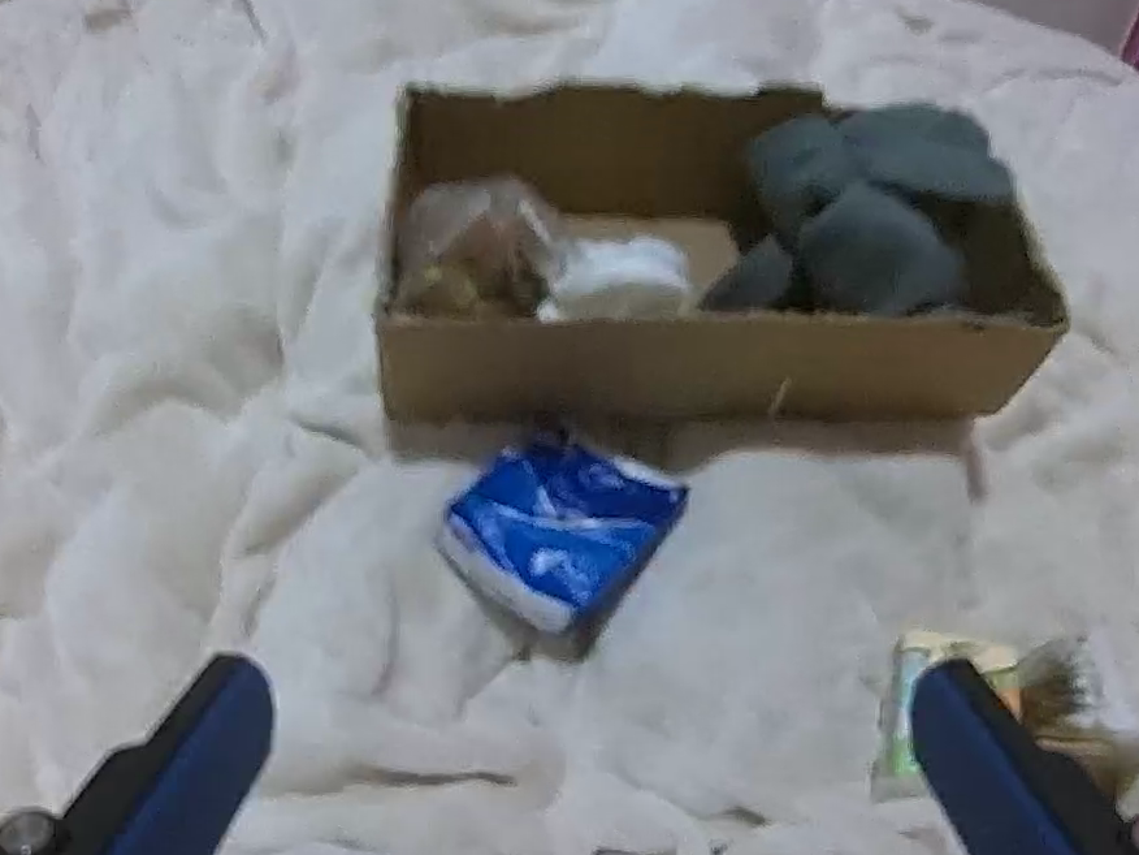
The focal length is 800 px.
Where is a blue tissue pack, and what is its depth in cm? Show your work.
Location: (561, 525)
Edge pixels: (488, 468), (633, 577)
Size in the image = sqrt((633 - 488)^2 + (577 - 468)^2) = 181 px
True size ≈ 5.9 cm
Distance = focal length * true size / size in the image = 800 * 5.9 / 181 = 26.1 cm
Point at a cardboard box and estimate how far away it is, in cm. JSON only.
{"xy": [640, 155], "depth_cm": 32.8}
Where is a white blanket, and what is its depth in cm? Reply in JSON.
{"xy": [33, 424], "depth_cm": 29.9}
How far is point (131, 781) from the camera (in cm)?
7.3
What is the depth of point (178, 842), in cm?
7.5
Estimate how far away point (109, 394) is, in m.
0.299
